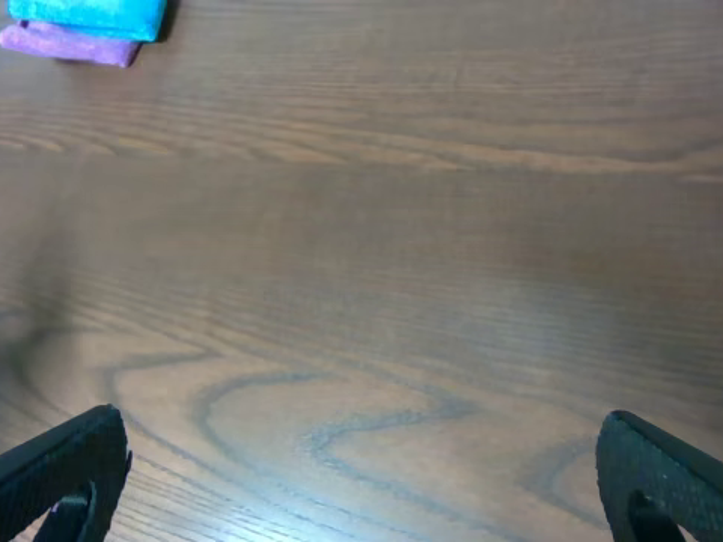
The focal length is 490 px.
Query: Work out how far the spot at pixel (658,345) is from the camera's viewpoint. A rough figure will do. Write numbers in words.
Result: thirty centimetres
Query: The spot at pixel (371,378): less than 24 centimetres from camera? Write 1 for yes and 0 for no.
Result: 0
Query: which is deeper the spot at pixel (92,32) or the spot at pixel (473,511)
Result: the spot at pixel (92,32)
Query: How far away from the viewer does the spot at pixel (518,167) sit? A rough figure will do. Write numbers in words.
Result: thirty-seven centimetres
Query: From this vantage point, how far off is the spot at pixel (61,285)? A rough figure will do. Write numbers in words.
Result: forty-five centimetres
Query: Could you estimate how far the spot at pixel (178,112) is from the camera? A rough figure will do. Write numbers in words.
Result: fifty centimetres
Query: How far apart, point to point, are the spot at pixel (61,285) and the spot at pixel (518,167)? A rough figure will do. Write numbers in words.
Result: forty-two centimetres
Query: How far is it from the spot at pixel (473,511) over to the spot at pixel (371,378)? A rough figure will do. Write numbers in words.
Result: ten centimetres
